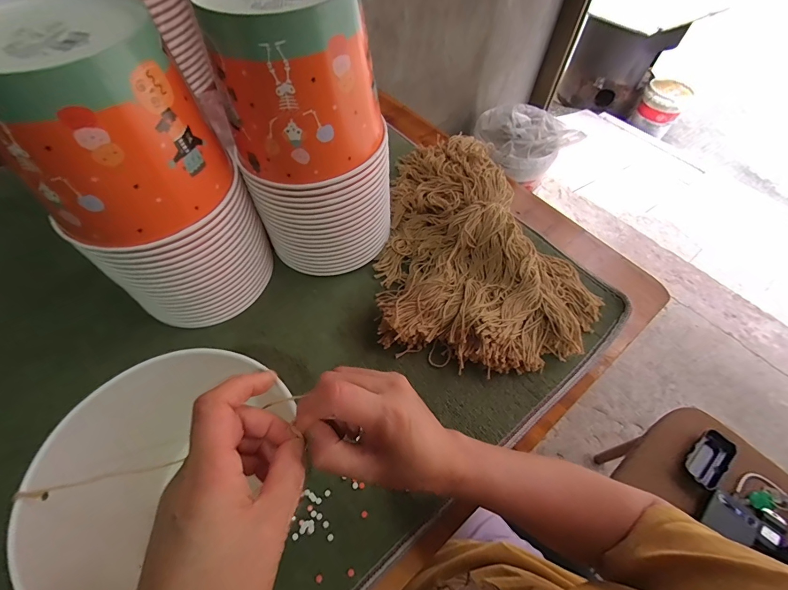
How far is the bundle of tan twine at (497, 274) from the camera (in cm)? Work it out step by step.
Endpoints: (458, 135), (459, 371)
Real span ≈ 31.3 cm
Span in the image = √((459 - 458)² + (371 - 135)²) = 236 px
Focal length ≈ 360 px
Depth = focal length · real span / span in the image = 360 · 31.3 / 236 = 47.7 cm
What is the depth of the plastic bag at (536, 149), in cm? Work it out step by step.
Endpoints: (483, 112), (543, 175)
Real span ≈ 30.5 cm
Span in the image = √((543 - 483)² + (175 - 112)²) = 87 px
Depth = focal length · real span / span in the image = 360 · 30.5 / 87 = 126.2 cm
